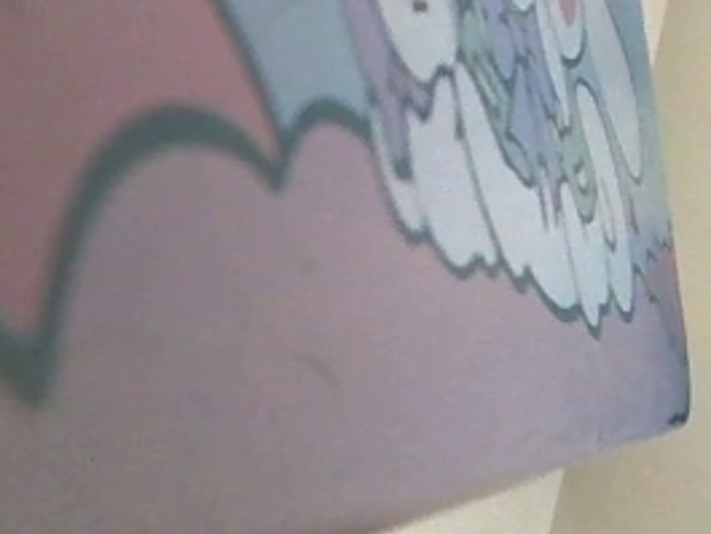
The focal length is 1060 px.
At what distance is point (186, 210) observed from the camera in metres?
0.067

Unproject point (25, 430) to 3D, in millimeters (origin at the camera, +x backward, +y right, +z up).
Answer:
(-55, -18, -9)

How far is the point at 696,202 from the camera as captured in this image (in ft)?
2.606

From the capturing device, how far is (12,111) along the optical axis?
0.055 m

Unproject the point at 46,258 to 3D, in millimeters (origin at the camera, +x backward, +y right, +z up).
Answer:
(-57, -17, 0)

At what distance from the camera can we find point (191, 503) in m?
0.065

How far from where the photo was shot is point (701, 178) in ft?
2.617

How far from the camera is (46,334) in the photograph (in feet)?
0.185

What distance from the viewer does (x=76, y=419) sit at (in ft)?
0.190

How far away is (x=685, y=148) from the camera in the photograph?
2.642ft

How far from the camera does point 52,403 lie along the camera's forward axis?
56 millimetres
